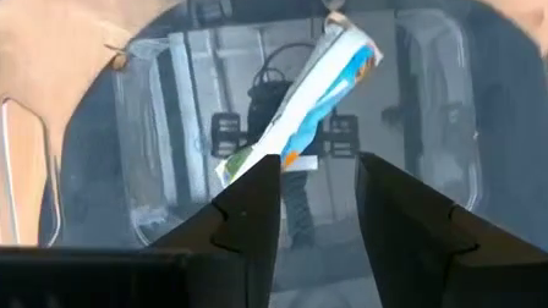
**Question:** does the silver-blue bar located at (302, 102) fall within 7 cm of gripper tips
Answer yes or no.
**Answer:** no

